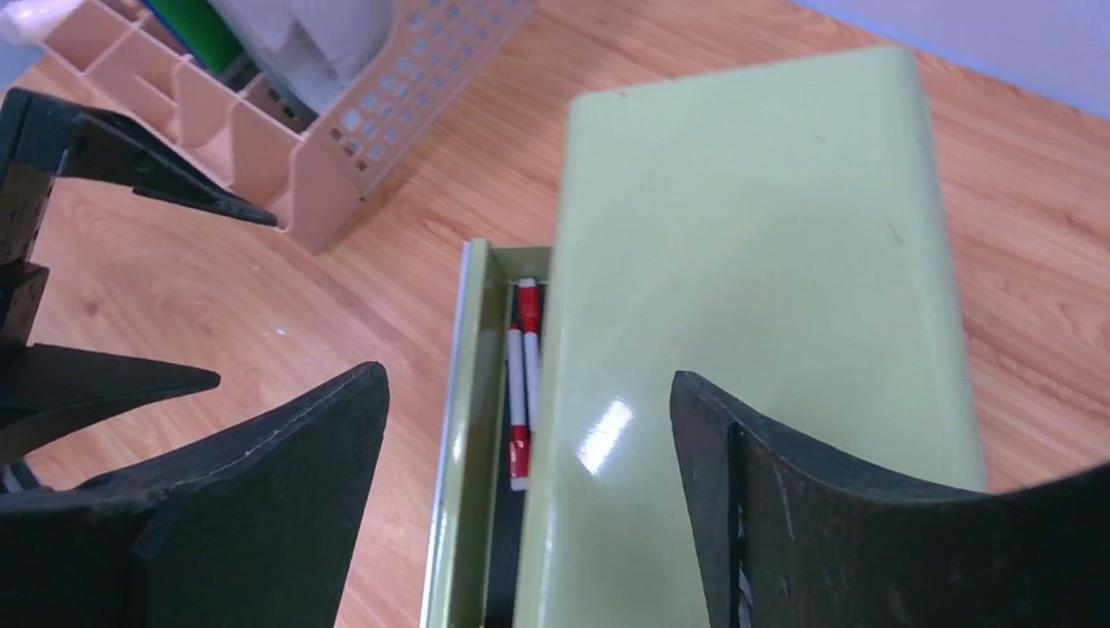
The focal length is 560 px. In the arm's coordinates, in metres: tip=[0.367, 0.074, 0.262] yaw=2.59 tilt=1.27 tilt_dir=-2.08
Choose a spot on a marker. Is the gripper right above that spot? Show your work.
Marker: pixel (519, 421)
Going straight down, the gripper lands at: (560, 427)
Gap right in the image ≈ -0.047 m
Gap up in the image ≈ 0.034 m
Image right, in the arm's axes = (cos(yaw), sin(yaw)) = (cos(2.59), sin(2.59)) = (-0.852, 0.524)
Image up, in the arm's axes = (-sin(yaw), cos(yaw)) = (-0.524, -0.852)
Move = gap right × image right + gap up × image up = -0.047 × (-0.852, 0.524) + 0.034 × (-0.524, -0.852) = (0.022, -0.054) m
Goal = tip + move = (0.367, 0.074) + (0.022, -0.054) = (0.389, 0.020) m
Length of the move = √(0.022² + (-0.054)²) = 0.058 m
Lined up (within 0.02 m)? 0.058 ≥ 0.02, so no
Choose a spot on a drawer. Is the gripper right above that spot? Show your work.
Drawer: pixel (460, 542)
Going straight down, the gripper lands at: (560, 427)
Gap right in the image ≈ -0.070 m
Gap up in the image ≈ -0.039 m
Image right, in the arm's axes = (cos(yaw), sin(yaw)) = (cos(2.59), sin(2.59)) = (-0.852, 0.524)
Image up, in the arm's axes = (-sin(yaw), cos(yaw)) = (-0.524, -0.852)
Move = gap right × image right + gap up × image up = -0.070 × (-0.852, 0.524) + (-0.039) × (-0.524, -0.852) = (0.080, -0.003) m
Goal = tip + move = (0.367, 0.074) + (0.080, -0.003) = (0.447, 0.071) m
Length of the move = √(0.080² + (-0.003)²) = 0.080 m
Lined up (within 0.02 m)? 0.080 ≥ 0.02, so no
